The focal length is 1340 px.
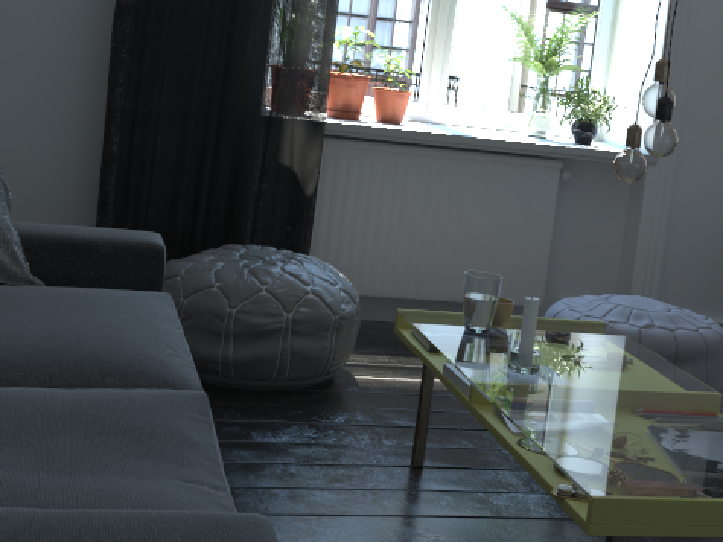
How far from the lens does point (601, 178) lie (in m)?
5.42

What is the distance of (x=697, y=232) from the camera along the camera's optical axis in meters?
5.44

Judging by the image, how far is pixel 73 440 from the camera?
2369 mm

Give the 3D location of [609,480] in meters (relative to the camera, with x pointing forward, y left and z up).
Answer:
(8.57, -1.56, -1.30)

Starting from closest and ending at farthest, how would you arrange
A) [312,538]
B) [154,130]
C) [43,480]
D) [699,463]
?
[43,480] → [312,538] → [154,130] → [699,463]

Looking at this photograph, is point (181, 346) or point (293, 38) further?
point (293, 38)

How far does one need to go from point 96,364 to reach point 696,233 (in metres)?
3.24

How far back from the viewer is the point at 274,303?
4.11 metres

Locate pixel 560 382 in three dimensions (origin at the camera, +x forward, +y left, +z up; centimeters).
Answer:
(815, -120, -67)

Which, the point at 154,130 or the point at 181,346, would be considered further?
the point at 154,130

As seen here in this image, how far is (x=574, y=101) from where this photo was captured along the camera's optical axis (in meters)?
5.38

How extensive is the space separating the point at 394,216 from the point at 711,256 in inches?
53.3

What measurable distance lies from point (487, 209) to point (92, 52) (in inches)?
63.6

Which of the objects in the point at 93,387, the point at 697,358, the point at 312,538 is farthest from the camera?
the point at 697,358

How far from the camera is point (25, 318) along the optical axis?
123 inches

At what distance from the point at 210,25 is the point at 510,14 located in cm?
135

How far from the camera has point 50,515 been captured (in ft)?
5.72

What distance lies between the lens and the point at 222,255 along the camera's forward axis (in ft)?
14.3

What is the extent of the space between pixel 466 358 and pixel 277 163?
4.01m

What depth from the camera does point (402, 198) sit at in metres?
5.17

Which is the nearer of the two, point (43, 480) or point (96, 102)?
point (43, 480)

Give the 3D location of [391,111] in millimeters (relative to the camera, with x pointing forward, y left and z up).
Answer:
(5251, -119, 624)

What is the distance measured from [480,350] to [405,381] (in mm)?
4102
